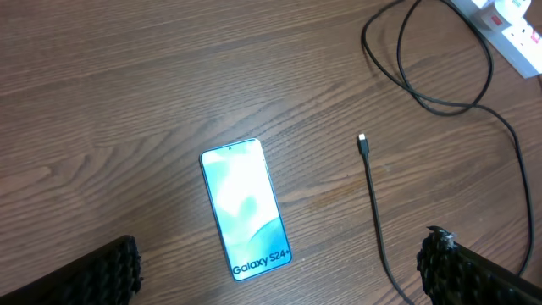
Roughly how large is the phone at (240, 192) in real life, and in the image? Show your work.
Actual size: about 15.7 cm
Edges: (228, 145), (263, 272)
Size in the image = sqrt((263 - 228)^2 + (272 - 145)^2) = 132 px
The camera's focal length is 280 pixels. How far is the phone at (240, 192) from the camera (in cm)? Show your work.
Depth = focal length * actual size / size in the image = 280 * 15.7 / 132 = 33.3 cm
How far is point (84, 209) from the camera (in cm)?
29.9
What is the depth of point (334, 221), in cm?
36.1
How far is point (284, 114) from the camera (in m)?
0.365
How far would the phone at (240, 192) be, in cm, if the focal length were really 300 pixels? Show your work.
Depth = focal length * actual size / size in the image = 300 * 15.7 / 132 = 35.7 cm
